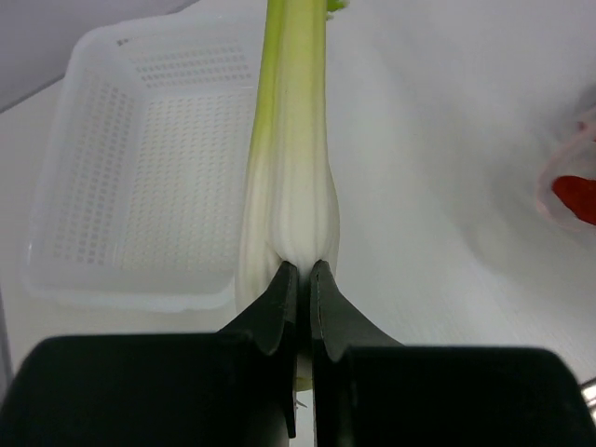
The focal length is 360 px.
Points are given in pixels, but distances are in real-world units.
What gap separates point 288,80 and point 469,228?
1.070ft

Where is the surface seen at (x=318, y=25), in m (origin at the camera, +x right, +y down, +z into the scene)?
(0.007, -0.085, 0.155)

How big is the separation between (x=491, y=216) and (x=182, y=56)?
0.436m

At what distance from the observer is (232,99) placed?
20.17 inches

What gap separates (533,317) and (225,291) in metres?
0.311

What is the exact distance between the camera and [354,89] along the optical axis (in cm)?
48.1

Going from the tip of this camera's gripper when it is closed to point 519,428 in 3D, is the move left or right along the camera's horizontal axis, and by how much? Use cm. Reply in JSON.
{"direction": "right", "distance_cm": 1.7}

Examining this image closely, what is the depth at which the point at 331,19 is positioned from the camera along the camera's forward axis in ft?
1.707

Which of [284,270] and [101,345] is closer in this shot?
[101,345]

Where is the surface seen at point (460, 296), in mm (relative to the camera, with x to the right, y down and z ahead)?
(169, 78, 389)

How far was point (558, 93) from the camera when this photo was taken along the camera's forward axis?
0.423m

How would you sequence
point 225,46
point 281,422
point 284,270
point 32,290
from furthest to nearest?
1. point 225,46
2. point 32,290
3. point 284,270
4. point 281,422

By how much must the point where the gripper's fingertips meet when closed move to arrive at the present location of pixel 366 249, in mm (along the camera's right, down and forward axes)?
(73, 10, 274)

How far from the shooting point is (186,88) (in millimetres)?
528

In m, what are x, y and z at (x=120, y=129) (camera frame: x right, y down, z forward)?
(-0.257, -0.133, 0.509)

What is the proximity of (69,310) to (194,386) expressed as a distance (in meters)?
0.555

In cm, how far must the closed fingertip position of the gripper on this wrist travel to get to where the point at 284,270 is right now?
2.1

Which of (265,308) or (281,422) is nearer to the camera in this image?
(281,422)

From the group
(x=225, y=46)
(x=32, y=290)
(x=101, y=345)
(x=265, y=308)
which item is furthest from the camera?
(x=225, y=46)

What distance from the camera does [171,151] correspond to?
1.675ft

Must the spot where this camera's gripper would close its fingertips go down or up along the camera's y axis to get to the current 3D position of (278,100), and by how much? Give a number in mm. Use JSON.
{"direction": "up", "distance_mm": 70}

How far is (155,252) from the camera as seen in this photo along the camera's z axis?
0.474 meters

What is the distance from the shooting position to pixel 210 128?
508 millimetres

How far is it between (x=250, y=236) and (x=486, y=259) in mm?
331

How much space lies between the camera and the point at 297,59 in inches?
5.93

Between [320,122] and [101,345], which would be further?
[320,122]

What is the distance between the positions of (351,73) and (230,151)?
0.638 feet
